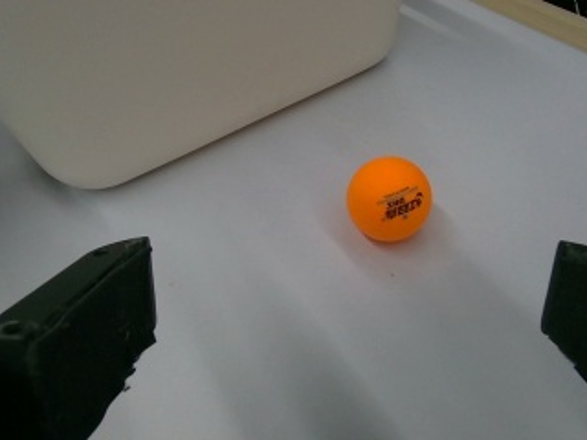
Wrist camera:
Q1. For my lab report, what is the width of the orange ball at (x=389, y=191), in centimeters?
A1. 3.8

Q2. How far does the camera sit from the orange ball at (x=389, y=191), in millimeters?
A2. 174

